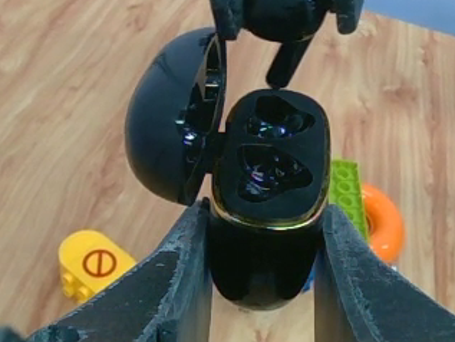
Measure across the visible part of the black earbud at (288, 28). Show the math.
Physical size ≈ 1.5 cm
Edge pixels: (246, 28), (319, 28)
Apparent size = 319 − 246 = 73 px
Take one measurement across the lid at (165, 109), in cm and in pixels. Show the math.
Physical size ≈ 1.8 cm
Edge pixels: (130, 102), (220, 121)
Apparent size = √((220 − 130)² + (121 − 102)²) = 92 px
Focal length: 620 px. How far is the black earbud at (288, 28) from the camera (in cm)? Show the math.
Depth = focal length × physical size ÷ apparent size = 620 × 1.5 ÷ 73 = 12.7 cm
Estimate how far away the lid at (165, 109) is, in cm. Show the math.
Depth = focal length × physical size ÷ apparent size = 620 × 1.8 ÷ 92 = 12.1 cm
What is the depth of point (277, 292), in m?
0.126
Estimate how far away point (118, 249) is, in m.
0.462
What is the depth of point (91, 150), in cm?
56.7
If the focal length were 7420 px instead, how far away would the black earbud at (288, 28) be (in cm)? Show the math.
Depth = focal length × physical size ÷ apparent size = 7420 × 1.5 ÷ 73 = 152.5 cm
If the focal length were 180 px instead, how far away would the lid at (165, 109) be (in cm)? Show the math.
Depth = focal length × physical size ÷ apparent size = 180 × 1.8 ÷ 92 = 3.5 cm
